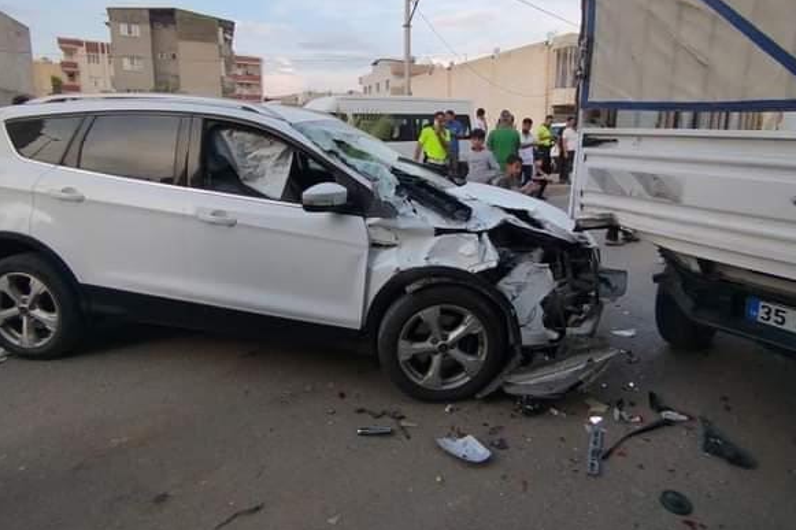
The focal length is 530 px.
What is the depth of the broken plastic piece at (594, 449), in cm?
258.8
